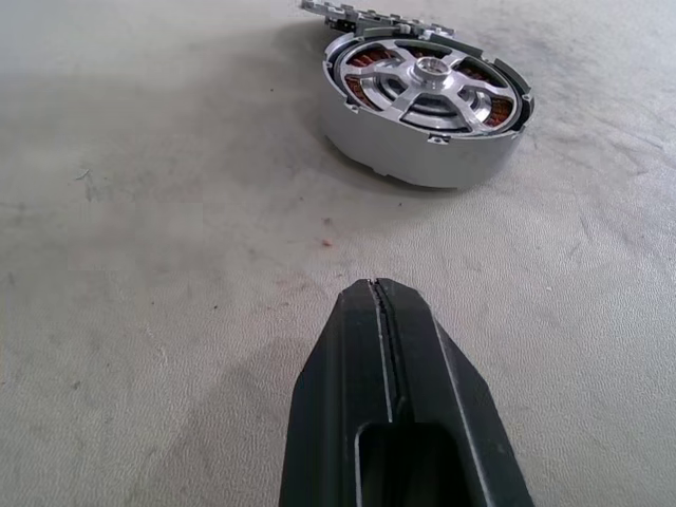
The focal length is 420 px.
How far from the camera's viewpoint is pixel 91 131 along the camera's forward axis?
0.153 metres

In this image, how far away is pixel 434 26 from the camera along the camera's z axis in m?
0.206

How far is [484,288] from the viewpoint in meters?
0.128

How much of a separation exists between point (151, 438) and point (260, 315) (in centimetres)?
3.9

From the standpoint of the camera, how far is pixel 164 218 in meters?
0.131

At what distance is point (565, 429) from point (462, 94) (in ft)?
0.436

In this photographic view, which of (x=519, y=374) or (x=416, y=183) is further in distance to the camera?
(x=416, y=183)

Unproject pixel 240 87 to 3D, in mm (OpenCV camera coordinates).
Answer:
(-44, -75, 186)

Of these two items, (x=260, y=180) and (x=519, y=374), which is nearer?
(x=519, y=374)

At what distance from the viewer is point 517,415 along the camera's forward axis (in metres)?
0.102

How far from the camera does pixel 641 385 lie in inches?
4.48

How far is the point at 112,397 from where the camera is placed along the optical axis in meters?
0.095

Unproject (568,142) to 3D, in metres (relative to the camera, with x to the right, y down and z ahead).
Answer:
(0.109, -0.053, 0.193)

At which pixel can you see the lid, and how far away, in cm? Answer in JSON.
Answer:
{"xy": [364, 16], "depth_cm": 20.6}

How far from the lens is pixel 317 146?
16.7cm

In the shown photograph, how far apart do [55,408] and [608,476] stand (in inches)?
5.07

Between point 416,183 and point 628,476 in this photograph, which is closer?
point 628,476

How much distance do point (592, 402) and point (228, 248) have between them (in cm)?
11.0
